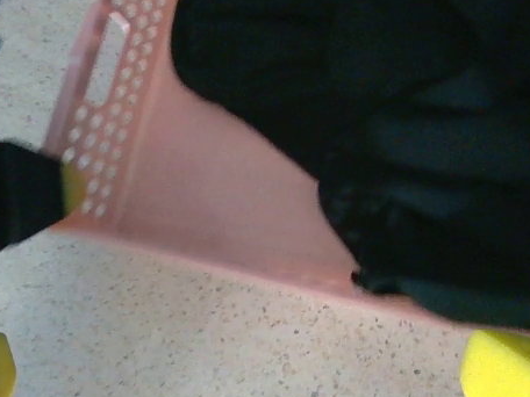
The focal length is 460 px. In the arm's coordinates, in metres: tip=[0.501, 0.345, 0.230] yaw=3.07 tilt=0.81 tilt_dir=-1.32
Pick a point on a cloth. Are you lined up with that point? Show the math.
Cloth: at (406, 45)
Spot straight below the gripper: (344, 333)
Offset right in the image ≈ 0.053 m
Offset up in the image ≈ 0.152 m
Image right, in the arm's axes = (cos(yaw), sin(yaw)) = (cos(3.07), sin(3.07)) = (-0.997, 0.072)
Image up, in the arm's axes = (-sin(yaw), cos(yaw)) = (-0.072, -0.997)
Move = offset right · image right + offset up · image up = 0.053 · (-0.997, 0.072) + 0.152 · (-0.072, -0.997) = (-0.064, -0.148) m
New position = tip + move = (0.501, 0.345) + (-0.064, -0.148) = (0.437, 0.197) m
Length of the move = √((-0.064)² + (-0.148)²) = 0.161 m
Lined up (within 0.02 m)? 0.161 ≥ 0.02, so no
